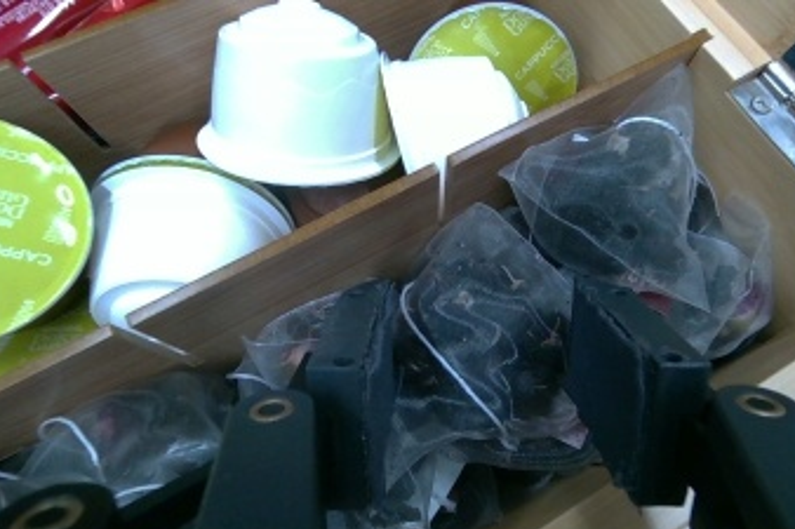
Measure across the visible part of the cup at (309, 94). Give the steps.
True size ≈ 4.1 cm
Endpoints: (212, 94), (382, 94)
Size in the image = 382 - 212 = 170 px
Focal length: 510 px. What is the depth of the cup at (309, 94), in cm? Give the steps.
Depth = focal length * true size / size in the image = 510 * 4.1 / 170 = 12.3 cm
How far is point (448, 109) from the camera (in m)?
0.123
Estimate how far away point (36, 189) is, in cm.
11.2
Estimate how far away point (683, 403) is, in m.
0.066
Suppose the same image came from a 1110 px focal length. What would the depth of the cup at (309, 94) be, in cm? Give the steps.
Depth = focal length * true size / size in the image = 1110 * 4.1 / 170 = 26.8 cm
